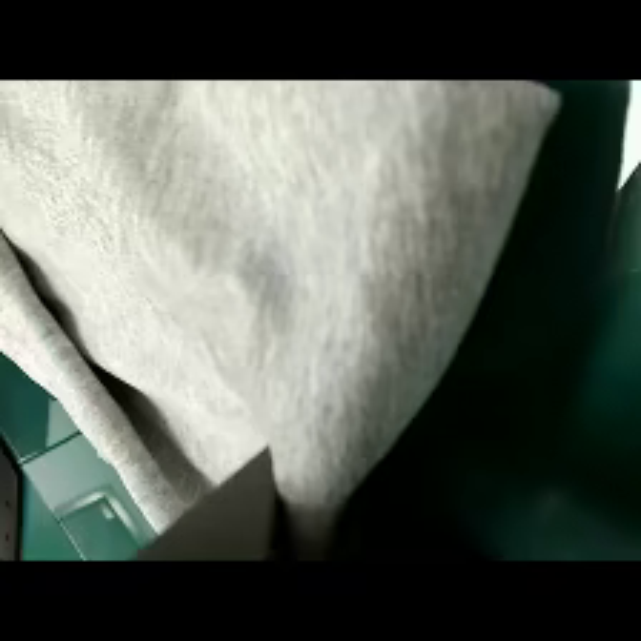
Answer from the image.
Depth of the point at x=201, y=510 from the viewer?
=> I'd say 4.8 in.
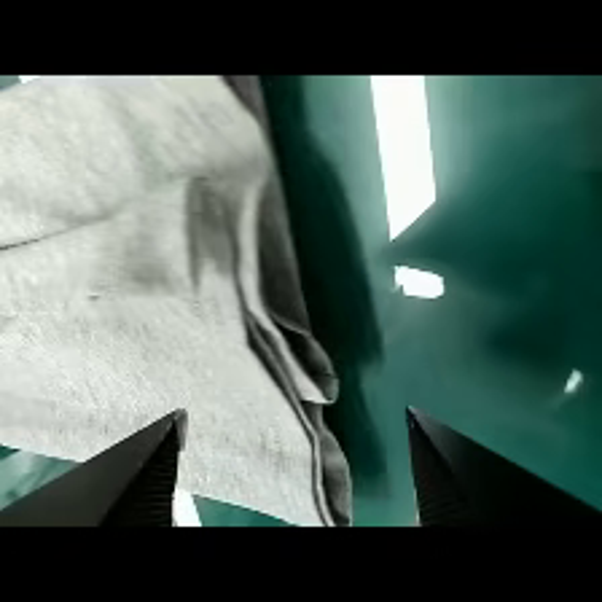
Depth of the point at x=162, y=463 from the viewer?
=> I'd say 5.8 in.
